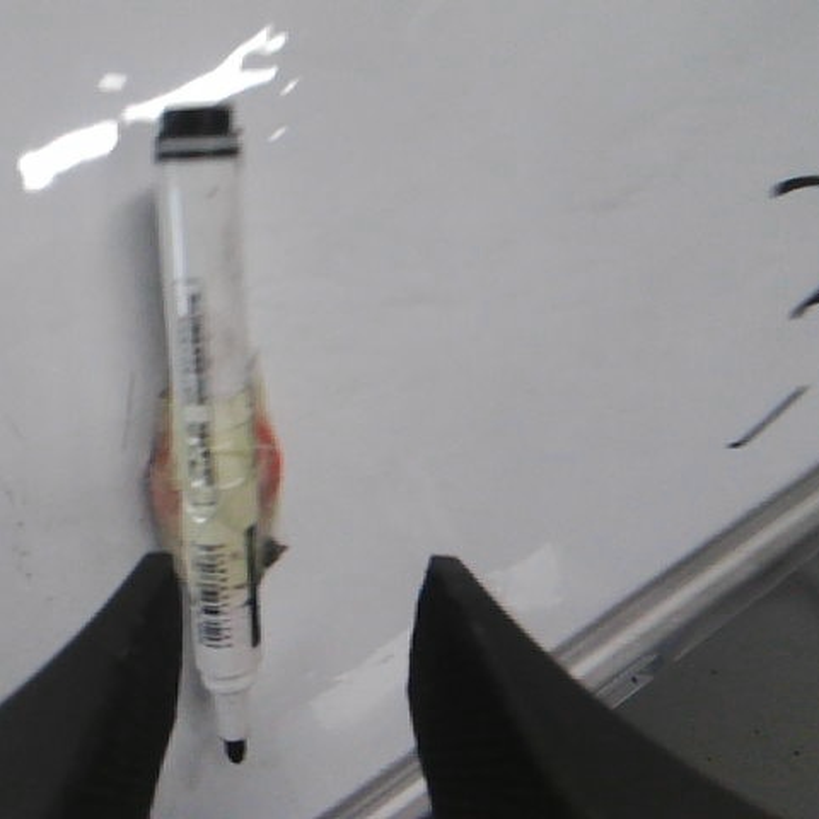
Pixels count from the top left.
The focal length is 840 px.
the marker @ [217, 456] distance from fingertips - 5cm
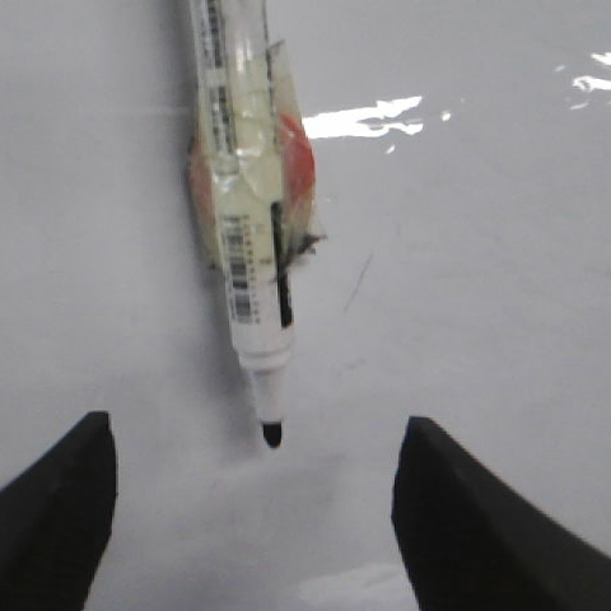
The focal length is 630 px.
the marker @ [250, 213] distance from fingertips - 5cm
